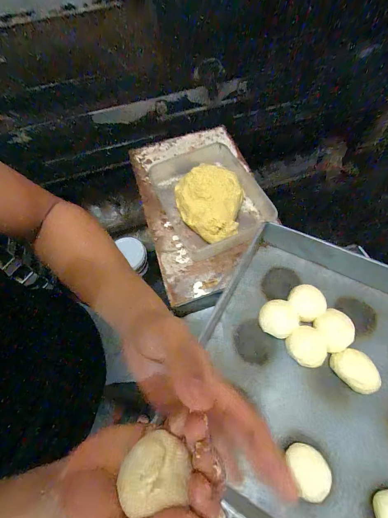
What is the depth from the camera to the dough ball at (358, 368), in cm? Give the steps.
Opposite edges: (337, 352), (376, 392)
True span across the view ≈ 8.6 cm
Span in the image = √((376 - 337)² + (392 - 352)²) = 56 px
Focal length ≈ 260 px
Depth = focal length × true span / span in the image = 260 × 8.6 / 56 = 39.9 cm
